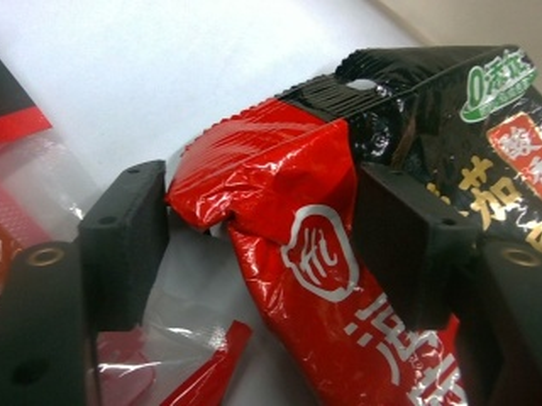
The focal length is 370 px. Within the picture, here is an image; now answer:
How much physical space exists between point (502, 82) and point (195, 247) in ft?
0.410

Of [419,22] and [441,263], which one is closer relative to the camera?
[441,263]

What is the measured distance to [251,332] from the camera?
0.099 meters

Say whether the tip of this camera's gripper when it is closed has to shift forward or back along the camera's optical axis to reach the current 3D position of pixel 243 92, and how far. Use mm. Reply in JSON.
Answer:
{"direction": "forward", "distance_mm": 29}

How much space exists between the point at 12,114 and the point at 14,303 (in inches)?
2.65

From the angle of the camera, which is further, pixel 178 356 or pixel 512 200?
pixel 512 200

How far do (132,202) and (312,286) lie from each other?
46 mm

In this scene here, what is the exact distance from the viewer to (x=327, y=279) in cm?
9.2

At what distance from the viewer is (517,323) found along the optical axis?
53mm

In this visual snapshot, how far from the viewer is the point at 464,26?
165 millimetres

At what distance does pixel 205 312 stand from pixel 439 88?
0.102 metres

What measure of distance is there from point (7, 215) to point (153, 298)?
4.1 cm

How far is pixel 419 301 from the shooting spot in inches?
2.91

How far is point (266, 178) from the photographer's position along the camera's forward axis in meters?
0.080

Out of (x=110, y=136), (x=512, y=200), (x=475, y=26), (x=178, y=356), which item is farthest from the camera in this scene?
(x=475, y=26)

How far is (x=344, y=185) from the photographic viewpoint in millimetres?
94

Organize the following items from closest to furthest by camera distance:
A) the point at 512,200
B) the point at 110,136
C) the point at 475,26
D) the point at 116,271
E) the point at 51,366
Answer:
1. the point at 51,366
2. the point at 116,271
3. the point at 110,136
4. the point at 512,200
5. the point at 475,26

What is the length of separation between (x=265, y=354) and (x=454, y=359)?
0.046 m

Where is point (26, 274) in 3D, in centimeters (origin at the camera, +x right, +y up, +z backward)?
(-4.0, -1.2, -5.7)

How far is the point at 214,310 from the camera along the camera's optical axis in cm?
10.0

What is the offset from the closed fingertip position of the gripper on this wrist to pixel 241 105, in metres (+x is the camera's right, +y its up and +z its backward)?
(-0.006, 0.031, -0.026)

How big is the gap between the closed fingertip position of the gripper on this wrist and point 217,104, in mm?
40

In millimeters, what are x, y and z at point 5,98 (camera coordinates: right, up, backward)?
(-74, 29, -95)

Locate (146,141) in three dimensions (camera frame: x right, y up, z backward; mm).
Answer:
(-40, 20, -114)

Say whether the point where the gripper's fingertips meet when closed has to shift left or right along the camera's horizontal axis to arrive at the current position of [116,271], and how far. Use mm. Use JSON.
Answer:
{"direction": "left", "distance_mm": 23}

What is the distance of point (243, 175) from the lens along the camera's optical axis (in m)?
0.079

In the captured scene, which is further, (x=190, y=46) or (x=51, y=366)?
(x=190, y=46)
